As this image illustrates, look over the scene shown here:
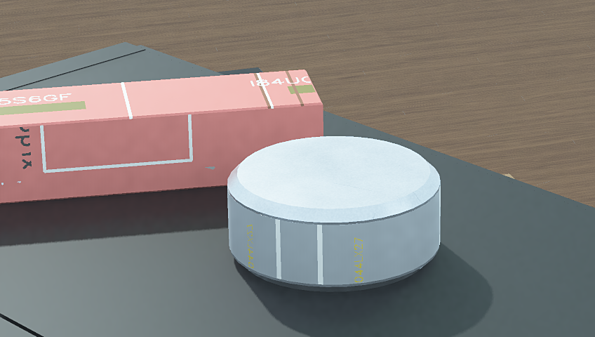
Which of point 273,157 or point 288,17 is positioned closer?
point 273,157

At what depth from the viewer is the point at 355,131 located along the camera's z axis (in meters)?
0.977

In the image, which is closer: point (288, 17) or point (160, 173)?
point (160, 173)

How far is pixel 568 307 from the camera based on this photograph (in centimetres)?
80.0

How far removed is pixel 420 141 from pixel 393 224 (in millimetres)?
3288

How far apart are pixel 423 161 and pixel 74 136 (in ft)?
0.507

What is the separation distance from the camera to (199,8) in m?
4.909

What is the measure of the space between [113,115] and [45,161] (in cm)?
3.5

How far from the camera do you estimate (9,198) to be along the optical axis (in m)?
0.904

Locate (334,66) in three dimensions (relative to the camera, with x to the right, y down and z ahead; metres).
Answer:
(0.079, -0.218, 4.509)

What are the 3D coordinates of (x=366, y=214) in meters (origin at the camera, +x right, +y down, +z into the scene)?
(0.026, 0.018, 0.804)

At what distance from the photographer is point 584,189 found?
12.637 ft

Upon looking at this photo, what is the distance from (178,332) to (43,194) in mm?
144

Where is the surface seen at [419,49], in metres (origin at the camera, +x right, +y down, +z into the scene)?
(0.266, -0.260, 4.602)

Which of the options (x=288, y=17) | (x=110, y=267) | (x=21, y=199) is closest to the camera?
(x=110, y=267)

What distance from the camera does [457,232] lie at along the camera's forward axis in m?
0.868

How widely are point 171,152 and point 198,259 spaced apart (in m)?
0.076

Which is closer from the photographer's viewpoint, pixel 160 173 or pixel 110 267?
pixel 110 267

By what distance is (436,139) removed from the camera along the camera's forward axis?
409.9 centimetres

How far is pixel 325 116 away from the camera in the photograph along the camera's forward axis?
0.997 m

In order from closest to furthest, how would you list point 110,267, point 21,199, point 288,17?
point 110,267
point 21,199
point 288,17

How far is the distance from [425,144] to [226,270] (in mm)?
3251

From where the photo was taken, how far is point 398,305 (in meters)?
0.805
